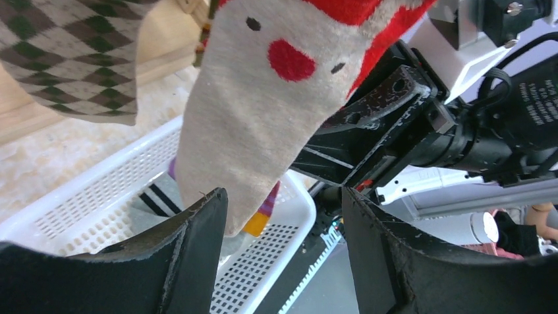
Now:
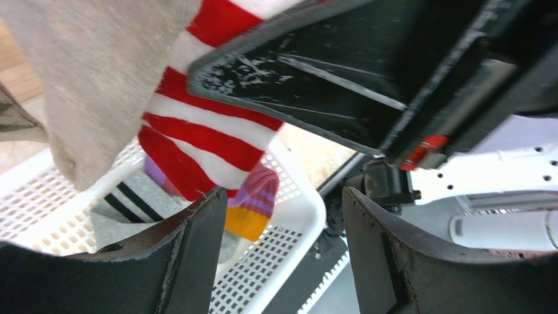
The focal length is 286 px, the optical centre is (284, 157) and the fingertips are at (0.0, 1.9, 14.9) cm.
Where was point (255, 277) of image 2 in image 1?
[258, 267]
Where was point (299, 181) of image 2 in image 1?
[295, 185]
